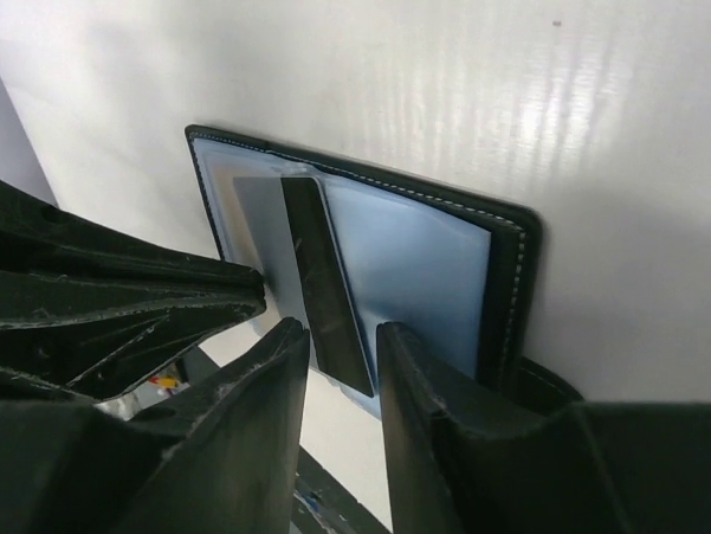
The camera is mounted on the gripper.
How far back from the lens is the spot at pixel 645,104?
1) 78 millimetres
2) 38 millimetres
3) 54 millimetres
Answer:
1
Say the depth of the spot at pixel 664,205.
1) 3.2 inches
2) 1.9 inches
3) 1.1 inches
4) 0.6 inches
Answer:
1
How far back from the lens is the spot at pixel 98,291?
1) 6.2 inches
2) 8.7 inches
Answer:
1
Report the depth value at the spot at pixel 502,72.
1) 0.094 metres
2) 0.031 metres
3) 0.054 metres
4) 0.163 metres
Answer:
1
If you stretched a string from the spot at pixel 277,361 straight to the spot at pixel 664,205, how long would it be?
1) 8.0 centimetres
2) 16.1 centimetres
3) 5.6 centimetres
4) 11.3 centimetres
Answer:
1
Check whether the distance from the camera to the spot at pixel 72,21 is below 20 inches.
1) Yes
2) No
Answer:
1
